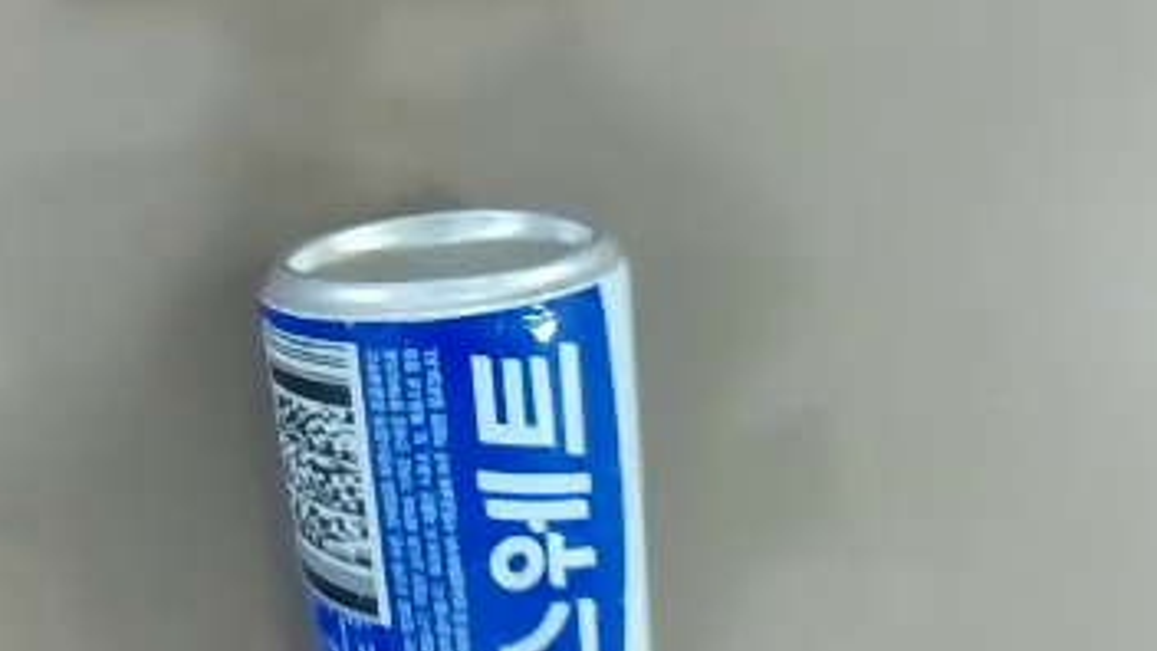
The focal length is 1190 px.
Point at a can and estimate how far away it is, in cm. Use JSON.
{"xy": [448, 353], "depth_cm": 15.0}
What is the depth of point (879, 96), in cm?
20.0
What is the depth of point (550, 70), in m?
0.184
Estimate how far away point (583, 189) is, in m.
0.191
